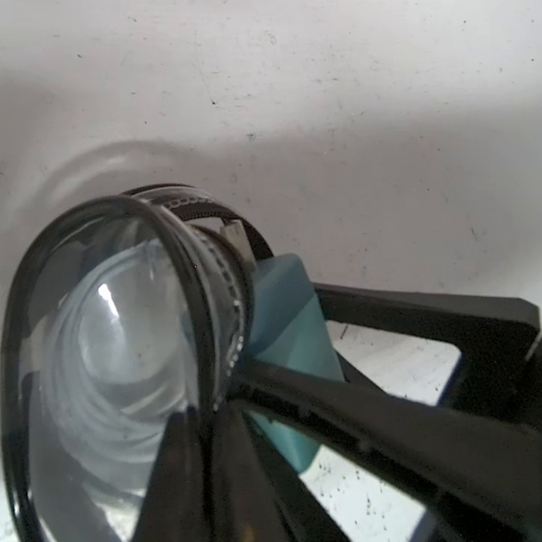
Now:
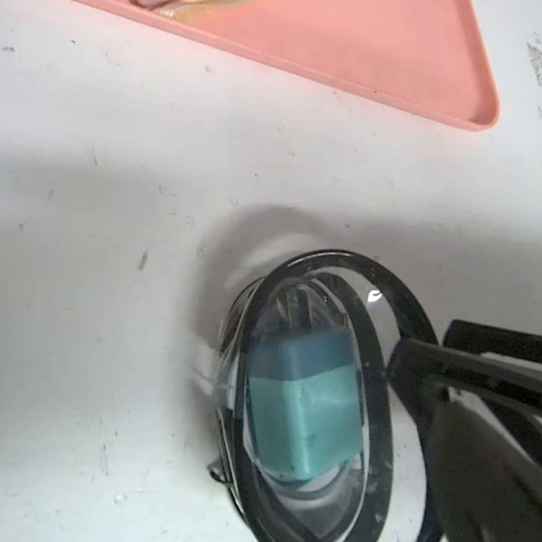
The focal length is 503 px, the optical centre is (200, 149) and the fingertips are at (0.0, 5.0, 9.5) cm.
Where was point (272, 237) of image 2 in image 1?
[106, 137]
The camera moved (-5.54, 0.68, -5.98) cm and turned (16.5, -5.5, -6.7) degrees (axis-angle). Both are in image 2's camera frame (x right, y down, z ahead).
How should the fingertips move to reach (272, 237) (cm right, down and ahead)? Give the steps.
Match in image 1: (106, 137)
Lens distortion: small
Without the rotation = (106, 137) rotated by (-16.5, 5.5, 6.7) degrees = (147, 275)
Shift in x = 147 - 272 = -125 px
Pixels from centre = 147 - 200 = -53 px
Depth = (focal length * move right - pixels from centre * move ahead) / shift = (503 * (-5.54) - (-53) * (-5.98)) / (-125) = (-2786.62 - 316.94) / (-125) = -3103.56 / (-125) = 24.8 cm
Right of the camera ~ 3.5 cm
Down from the camera ~ 4.1 cm
From the fingertips = (right, down, depth) - fingertips = (3.5, 4.1, 24.8) - (0.0, 5.0, 9.5) = (3.5, -0.9, 15.3) cm
If I closed now, would that point be between the fingertips? no
